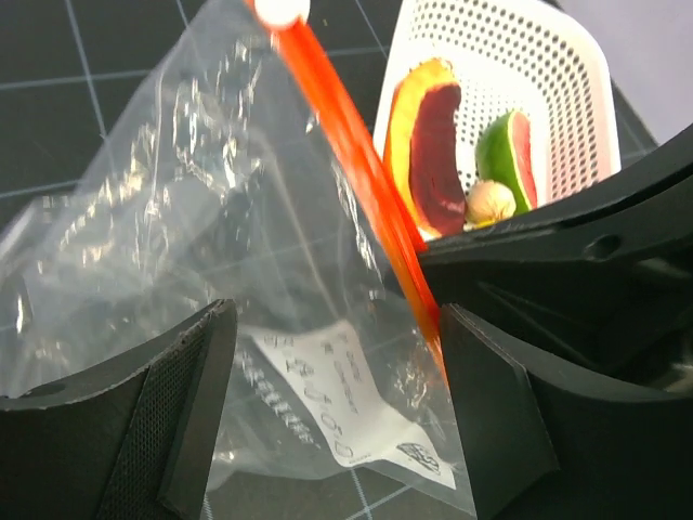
Between the spot at pixel [580, 118] and the spot at pixel [659, 239], which is further from where the shot was taken? Answer: the spot at pixel [580, 118]
How far apart are the spot at pixel [580, 118] and the spot at pixel [505, 168] in real space, point to point? Answer: 4.8 inches
Tell me the distance from the viewpoint to the spot at pixel [465, 258]. Answer: 5.7 inches
I'd like the distance from the camera to the spot at pixel [505, 168]. Answer: 16.8 inches
Tell me the distance from the viewpoint to the spot at pixel [508, 452]. Answer: 3.5 inches
